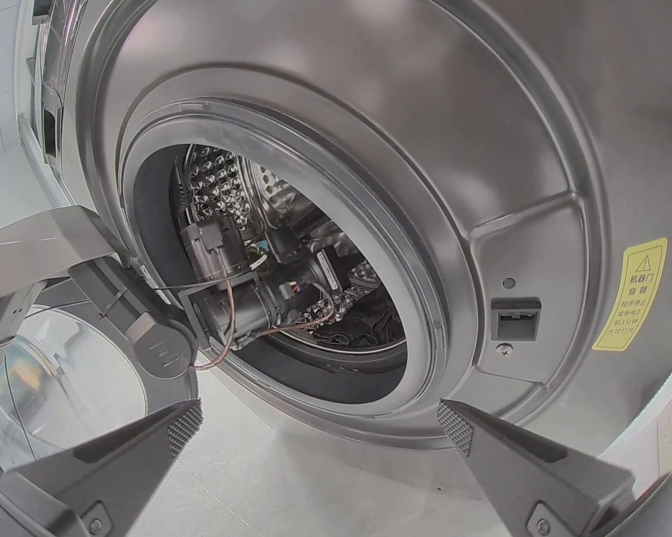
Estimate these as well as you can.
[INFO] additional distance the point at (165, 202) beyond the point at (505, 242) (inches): 5.7
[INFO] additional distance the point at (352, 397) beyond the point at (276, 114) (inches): 6.1
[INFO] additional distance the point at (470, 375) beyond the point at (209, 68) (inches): 2.0
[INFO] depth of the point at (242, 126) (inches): 3.8
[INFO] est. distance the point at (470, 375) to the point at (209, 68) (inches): 8.3
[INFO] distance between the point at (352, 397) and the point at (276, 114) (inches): 10.0
